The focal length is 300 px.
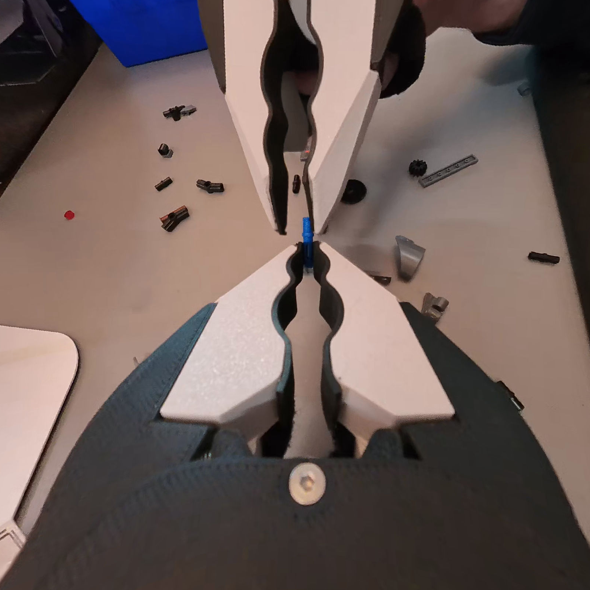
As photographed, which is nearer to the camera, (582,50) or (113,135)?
(582,50)

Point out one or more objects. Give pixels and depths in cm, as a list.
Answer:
- blue pin (307, 234): 13.6 cm

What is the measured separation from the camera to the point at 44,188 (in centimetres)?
31.0

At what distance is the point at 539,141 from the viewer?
0.715ft

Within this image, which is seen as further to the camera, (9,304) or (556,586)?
(9,304)

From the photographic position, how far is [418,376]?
2.81 inches

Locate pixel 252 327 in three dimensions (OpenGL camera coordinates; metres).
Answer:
(-0.012, -0.009, -0.087)

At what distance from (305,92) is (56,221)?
26.8 cm

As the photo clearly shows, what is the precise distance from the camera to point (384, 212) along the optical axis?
22.3 centimetres

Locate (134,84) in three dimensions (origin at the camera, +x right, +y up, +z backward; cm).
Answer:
(-18.9, 25.1, -35.0)

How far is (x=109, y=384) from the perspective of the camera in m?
0.218

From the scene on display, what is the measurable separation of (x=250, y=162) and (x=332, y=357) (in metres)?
0.101

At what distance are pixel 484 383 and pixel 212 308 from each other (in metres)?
0.076

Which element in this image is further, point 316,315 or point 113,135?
point 113,135

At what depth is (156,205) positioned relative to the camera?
271mm

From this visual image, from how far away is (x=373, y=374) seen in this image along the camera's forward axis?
2.84 inches

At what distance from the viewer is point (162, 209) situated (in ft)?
0.879

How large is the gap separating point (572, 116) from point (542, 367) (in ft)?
0.610
